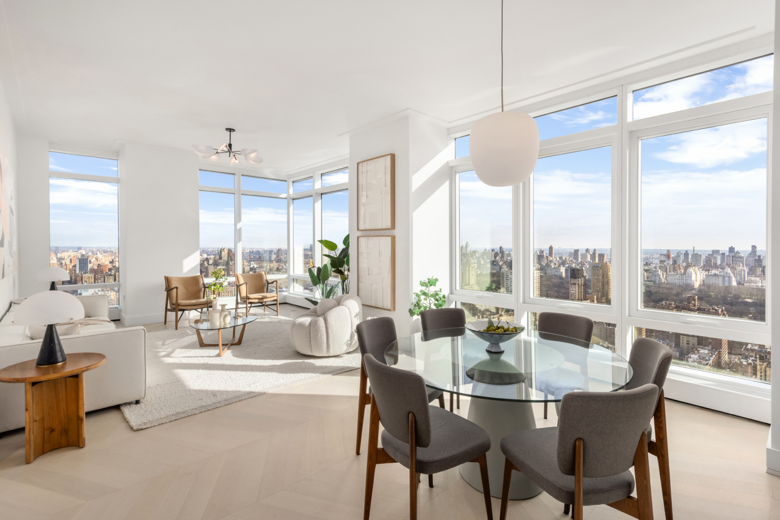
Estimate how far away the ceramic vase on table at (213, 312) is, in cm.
438.3
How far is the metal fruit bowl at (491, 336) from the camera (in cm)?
220.1
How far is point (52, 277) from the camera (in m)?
4.082
